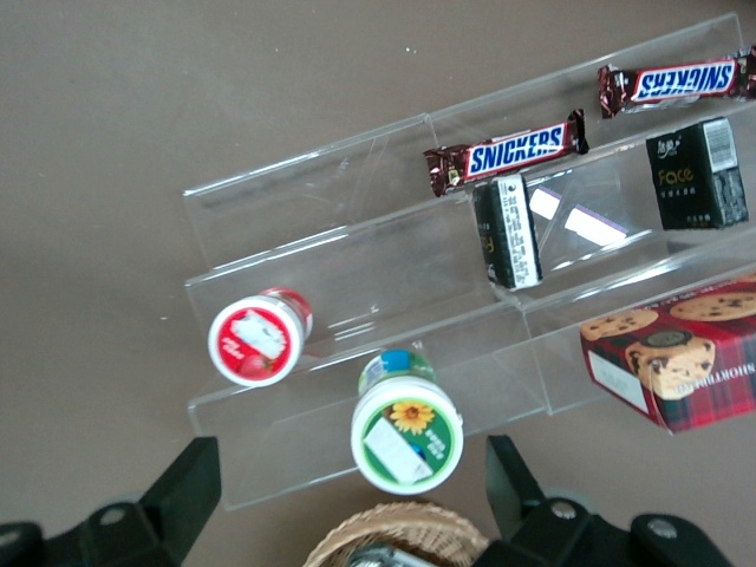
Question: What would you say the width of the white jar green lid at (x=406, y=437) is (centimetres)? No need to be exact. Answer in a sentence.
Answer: The real-world width of the white jar green lid at (x=406, y=437) is close to 5 centimetres.

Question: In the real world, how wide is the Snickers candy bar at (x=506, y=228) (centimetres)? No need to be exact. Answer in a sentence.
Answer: In reality, the Snickers candy bar at (x=506, y=228) is 4 centimetres wide.

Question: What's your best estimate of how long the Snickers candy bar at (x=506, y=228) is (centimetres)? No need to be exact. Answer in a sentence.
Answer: Based on the photo, the length of the Snickers candy bar at (x=506, y=228) is estimated at 8 centimetres.

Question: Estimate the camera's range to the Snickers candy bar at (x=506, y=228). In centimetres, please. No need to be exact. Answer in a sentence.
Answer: The distance between the camera and the Snickers candy bar at (x=506, y=228) comes out to 30 centimetres.

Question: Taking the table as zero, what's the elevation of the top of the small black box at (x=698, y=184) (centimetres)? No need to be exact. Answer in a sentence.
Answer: The top of the small black box at (x=698, y=184) is 15 centimetres above the table.

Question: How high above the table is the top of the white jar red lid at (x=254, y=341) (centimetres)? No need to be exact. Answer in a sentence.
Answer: Measured up from the table, the highest point of the white jar red lid at (x=254, y=341) is at 17 centimetres.

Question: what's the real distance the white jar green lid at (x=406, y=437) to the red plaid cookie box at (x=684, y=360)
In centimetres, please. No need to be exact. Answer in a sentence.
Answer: A string stretched from the white jar green lid at (x=406, y=437) to the red plaid cookie box at (x=684, y=360) would measure 14 centimetres.

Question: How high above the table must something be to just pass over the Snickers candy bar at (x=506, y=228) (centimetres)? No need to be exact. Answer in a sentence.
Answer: Measured up from the table, the highest point of the Snickers candy bar at (x=506, y=228) is at 14 centimetres.

